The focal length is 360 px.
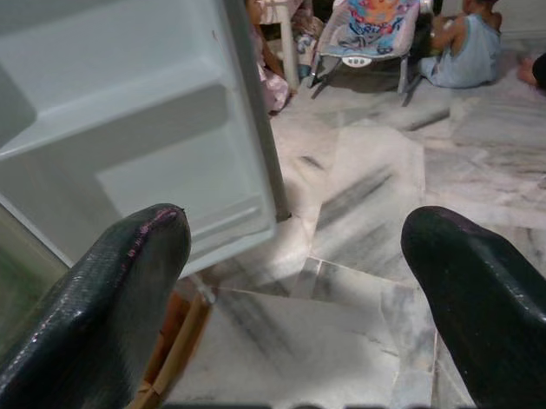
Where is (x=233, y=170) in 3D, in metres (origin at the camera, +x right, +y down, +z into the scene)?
(-0.069, -0.060, 0.631)

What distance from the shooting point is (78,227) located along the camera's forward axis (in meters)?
0.566

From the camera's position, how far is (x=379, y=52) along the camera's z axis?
1.377 metres

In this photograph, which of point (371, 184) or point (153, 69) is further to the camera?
point (371, 184)

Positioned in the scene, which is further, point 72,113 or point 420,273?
point 72,113

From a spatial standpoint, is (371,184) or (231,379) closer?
(231,379)

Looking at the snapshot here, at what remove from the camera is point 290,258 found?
3.304 feet

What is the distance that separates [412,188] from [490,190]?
0.221 metres

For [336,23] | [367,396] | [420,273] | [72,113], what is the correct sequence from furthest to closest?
[336,23], [367,396], [72,113], [420,273]

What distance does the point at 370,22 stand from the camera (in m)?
1.596

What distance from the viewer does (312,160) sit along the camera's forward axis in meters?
1.285

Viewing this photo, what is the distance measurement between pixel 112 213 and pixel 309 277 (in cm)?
54.4

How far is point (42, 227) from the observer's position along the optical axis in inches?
19.61

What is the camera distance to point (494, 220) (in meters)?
0.984

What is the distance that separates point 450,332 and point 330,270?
0.899 m

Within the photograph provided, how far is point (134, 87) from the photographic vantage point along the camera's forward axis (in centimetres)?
47.0

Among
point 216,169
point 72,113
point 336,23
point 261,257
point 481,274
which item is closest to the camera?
point 481,274

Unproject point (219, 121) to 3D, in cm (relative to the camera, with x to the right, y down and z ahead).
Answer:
(-8.3, -12.9, 55.1)

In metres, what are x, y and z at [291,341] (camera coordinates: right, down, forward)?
(0.044, 0.329, 0.853)

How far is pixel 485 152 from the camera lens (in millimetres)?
1167

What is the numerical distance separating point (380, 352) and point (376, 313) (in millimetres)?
96

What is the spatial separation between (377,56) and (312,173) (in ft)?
1.781

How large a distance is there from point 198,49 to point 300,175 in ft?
2.620
